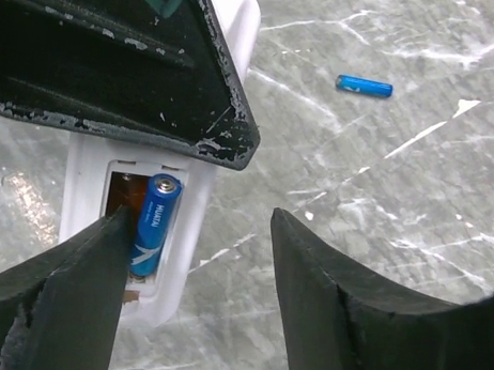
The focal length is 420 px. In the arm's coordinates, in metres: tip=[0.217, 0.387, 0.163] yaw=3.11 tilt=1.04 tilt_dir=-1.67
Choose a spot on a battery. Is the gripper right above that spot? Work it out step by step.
Battery: pixel (165, 189)
Going straight down, the gripper lands at: (199, 218)
Error right in the image ≈ -0.012 m
Error up in the image ≈ 0.008 m
Image right, in the arm's axes = (cos(yaw), sin(yaw)) = (cos(3.11), sin(3.11)) = (-1.000, 0.032)
Image up, in the arm's axes = (-sin(yaw), cos(yaw)) = (-0.032, -1.000)
Move = error right × image right + error up × image up = -0.012 × (-1.000, 0.032) + 0.008 × (-0.032, -1.000) = (0.012, -0.008) m
Goal = tip + move = (0.217, 0.387) + (0.012, -0.008) = (0.229, 0.379) m
Distance to move = √(0.012² + (-0.008)²) = 0.014 m
Lined up (within 0.02 m)? 0.014 < 0.02, so yes
